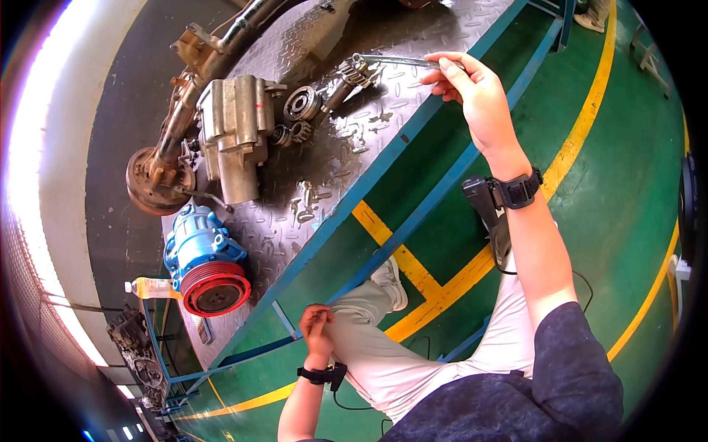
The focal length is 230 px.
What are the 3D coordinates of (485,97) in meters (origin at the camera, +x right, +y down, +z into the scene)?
(0.135, -0.114, 0.180)

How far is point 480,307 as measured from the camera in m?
0.721

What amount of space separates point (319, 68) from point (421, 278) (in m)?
0.849

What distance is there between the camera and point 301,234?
1.045 ft

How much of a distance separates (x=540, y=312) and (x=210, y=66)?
730mm

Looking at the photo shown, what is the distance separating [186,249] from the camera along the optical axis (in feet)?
1.048

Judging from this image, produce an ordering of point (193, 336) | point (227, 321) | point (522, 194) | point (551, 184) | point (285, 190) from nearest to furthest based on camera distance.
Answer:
1. point (522, 194)
2. point (285, 190)
3. point (227, 321)
4. point (193, 336)
5. point (551, 184)

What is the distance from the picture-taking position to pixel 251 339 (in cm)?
149.9

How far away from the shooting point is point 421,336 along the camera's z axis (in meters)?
0.842

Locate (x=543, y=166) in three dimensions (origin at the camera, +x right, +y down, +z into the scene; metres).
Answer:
(0.828, -0.186, 0.706)

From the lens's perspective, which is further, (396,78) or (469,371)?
(469,371)

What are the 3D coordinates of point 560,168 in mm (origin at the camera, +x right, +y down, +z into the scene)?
(891, -174, 643)

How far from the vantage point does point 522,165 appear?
19.3cm

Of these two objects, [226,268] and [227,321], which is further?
[227,321]

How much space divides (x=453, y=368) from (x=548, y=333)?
1.072 feet

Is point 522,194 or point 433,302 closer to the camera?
point 522,194

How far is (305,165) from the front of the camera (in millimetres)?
339

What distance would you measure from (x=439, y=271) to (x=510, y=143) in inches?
30.59

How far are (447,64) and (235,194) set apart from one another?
0.355 metres

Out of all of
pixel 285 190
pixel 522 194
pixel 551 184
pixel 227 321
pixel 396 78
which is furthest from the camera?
pixel 551 184

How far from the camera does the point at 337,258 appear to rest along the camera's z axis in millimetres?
1143

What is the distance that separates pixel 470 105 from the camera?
0.633 ft

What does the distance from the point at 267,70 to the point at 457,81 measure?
49.9 centimetres
